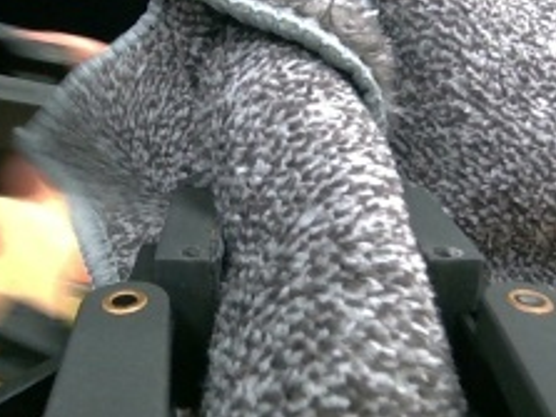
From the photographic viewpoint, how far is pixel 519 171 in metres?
0.099

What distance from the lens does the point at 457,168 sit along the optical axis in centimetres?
10.0

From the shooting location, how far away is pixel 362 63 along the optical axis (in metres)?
0.089

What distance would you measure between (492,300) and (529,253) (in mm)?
43

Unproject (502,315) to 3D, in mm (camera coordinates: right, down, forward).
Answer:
(27, 13, 67)

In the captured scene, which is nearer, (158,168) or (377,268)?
(377,268)

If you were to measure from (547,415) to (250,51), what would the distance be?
0.067 meters

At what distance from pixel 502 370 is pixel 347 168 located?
0.031 m

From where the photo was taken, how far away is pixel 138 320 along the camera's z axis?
0.218 ft

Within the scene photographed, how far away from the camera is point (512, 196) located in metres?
0.100

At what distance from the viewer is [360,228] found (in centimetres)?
7.2

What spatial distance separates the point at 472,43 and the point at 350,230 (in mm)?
48

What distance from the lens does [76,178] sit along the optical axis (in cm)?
12.1

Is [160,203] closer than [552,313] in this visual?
No

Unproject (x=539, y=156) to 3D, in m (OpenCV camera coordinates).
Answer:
(0.047, -0.009, 0.099)

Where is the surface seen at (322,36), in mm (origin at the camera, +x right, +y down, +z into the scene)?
(7, -28, 87)

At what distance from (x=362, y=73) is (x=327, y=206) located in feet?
0.087

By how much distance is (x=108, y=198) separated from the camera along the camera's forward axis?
11.6cm

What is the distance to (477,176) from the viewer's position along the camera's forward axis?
100mm

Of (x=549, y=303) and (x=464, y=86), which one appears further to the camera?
(x=464, y=86)
